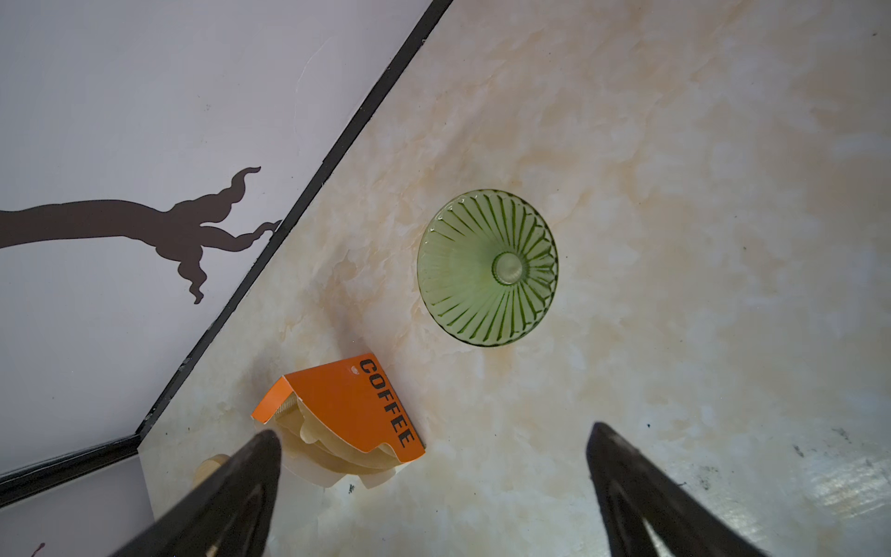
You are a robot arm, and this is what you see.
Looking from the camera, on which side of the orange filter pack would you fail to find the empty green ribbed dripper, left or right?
Left.
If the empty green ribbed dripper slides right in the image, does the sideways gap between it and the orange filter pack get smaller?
No.
